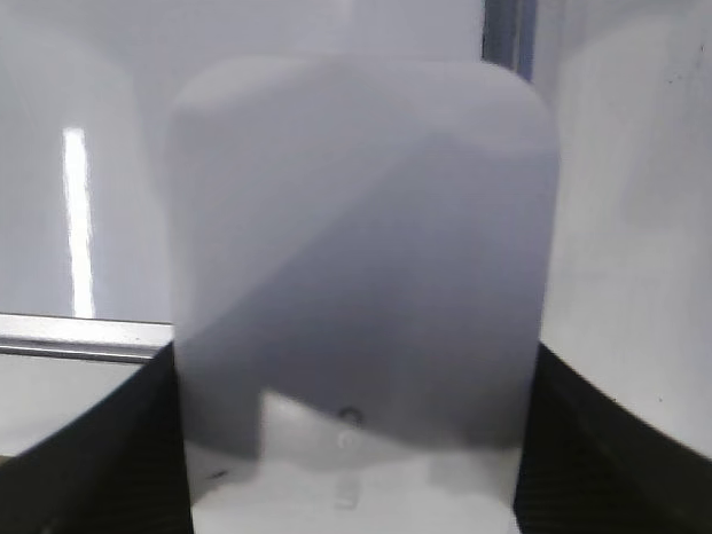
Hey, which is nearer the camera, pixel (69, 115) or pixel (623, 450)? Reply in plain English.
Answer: Between pixel (69, 115) and pixel (623, 450), the one closer to the camera is pixel (623, 450).
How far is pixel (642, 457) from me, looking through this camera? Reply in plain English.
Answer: By my estimate, pixel (642, 457) is 7.3 centimetres from the camera.
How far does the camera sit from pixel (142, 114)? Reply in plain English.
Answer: The depth of pixel (142, 114) is 22.9 centimetres.
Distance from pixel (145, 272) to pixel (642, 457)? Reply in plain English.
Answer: The direct distance between pixel (642, 457) and pixel (145, 272) works out to 21.4 centimetres.
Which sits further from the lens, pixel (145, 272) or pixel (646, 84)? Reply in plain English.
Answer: Seen from the camera, of pixel (646, 84) and pixel (145, 272) the further one is pixel (145, 272).
